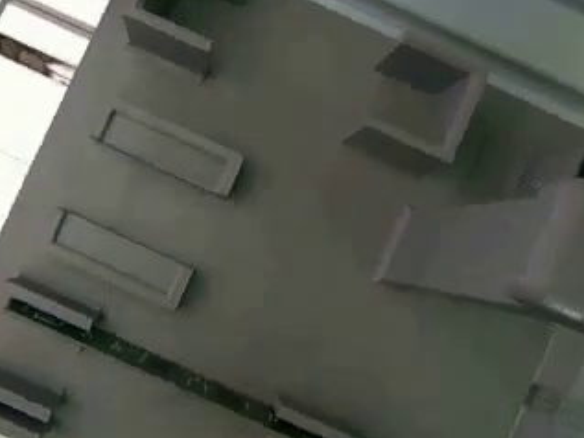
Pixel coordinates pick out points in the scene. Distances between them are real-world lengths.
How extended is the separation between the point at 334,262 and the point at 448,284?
0.273ft

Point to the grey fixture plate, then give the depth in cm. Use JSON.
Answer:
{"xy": [297, 192], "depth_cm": 29.2}

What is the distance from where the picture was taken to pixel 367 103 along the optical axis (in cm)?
29.8

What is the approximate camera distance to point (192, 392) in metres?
0.270

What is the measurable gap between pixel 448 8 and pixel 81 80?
0.154 m

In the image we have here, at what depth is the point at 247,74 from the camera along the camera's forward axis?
291 mm

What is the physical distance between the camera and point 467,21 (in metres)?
0.312

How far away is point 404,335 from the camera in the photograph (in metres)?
0.299

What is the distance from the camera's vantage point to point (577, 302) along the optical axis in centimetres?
16.2

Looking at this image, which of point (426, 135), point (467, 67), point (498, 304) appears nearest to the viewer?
point (498, 304)

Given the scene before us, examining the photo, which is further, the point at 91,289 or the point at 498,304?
the point at 91,289

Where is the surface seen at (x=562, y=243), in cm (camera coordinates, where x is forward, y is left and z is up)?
(16.2, -5.7, -0.5)

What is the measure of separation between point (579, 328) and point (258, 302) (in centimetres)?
14.3

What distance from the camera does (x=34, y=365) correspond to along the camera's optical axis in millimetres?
276

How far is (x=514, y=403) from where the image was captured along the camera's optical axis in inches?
12.11

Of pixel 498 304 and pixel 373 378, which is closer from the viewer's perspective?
pixel 498 304

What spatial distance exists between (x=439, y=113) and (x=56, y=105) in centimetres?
15.0

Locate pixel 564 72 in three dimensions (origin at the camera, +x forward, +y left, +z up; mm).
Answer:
(318, -113, 61)
